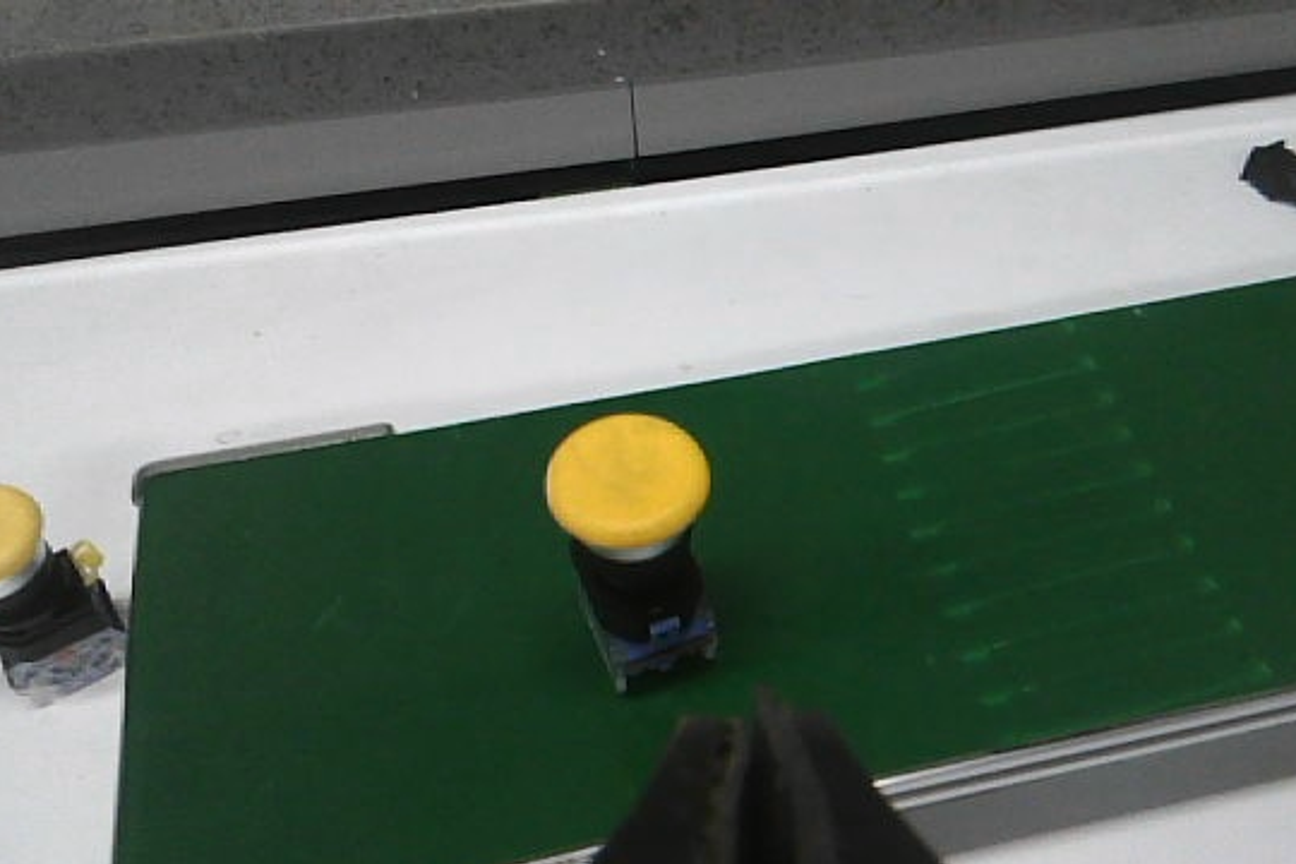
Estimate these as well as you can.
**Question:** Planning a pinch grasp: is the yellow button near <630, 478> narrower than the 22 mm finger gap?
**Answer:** Nope

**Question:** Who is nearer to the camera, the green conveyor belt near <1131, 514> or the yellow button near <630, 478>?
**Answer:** The yellow button is closest.

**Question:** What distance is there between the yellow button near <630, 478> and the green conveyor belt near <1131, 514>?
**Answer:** That's roughly 6.6 in.

